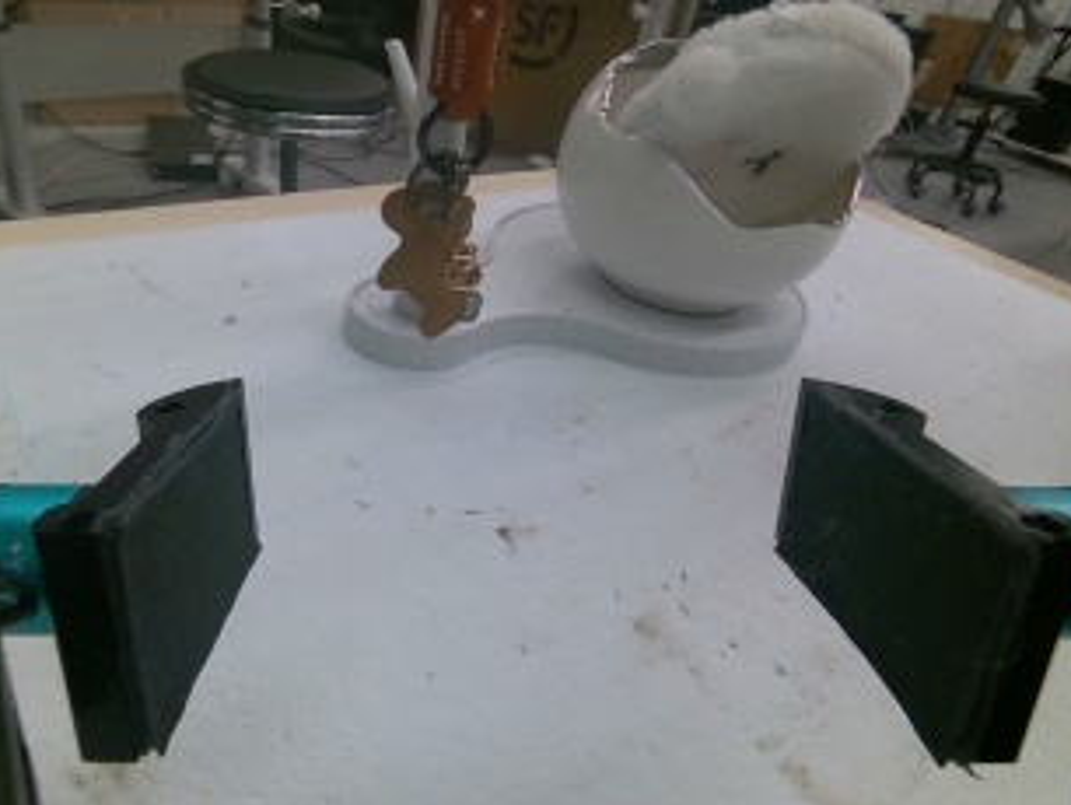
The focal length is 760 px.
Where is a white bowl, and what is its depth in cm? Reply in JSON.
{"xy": [694, 264], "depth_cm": 32.5}
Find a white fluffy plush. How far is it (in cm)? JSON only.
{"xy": [778, 96], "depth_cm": 29.0}
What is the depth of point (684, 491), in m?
0.28
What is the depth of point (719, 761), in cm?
19.0
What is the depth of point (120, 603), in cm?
7.0
